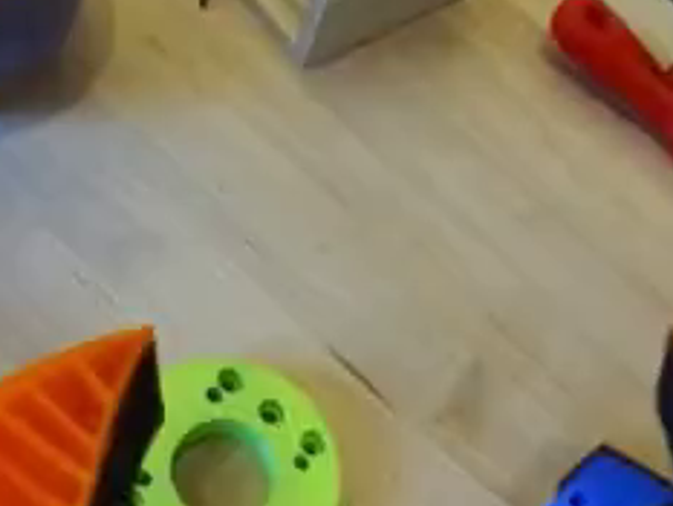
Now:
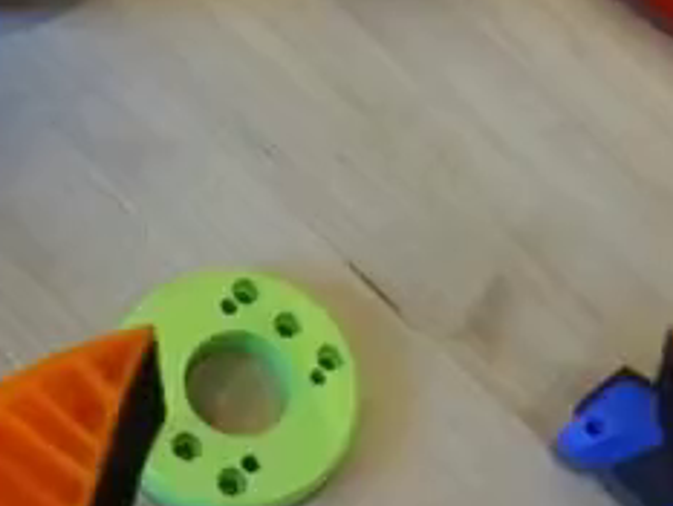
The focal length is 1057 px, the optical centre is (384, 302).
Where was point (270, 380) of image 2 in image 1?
[254, 467]
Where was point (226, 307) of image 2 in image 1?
[212, 396]
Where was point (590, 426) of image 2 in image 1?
[574, 500]
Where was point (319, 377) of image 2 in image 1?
[302, 462]
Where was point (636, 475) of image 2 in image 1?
out of view
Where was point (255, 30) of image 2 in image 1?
[238, 128]
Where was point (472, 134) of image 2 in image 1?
[448, 223]
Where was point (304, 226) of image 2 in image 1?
[287, 315]
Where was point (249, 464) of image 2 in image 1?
out of view
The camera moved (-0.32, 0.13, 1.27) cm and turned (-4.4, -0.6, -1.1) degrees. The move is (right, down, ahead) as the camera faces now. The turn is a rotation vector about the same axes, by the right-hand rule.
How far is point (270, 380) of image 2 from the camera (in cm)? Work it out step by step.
Match in image 1: (254, 467)
Lens distortion: small
Corrected for the turn = (254, 467) rotated by (4.4, 0.6, 1.1) degrees = (264, 382)
Shift in x = 264 − 270 = -6 px, too small to triangulate
Depth ≈ 38.3 cm
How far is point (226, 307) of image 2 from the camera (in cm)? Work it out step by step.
Match in image 1: (212, 396)
Lens distortion: small
Corrected for the turn = (212, 396) rotated by (4.4, 0.6, 1.1) degrees = (223, 311)
Shift in y = 311 − 307 = 4 px, too small to triangulate
Depth ≈ 37.8 cm
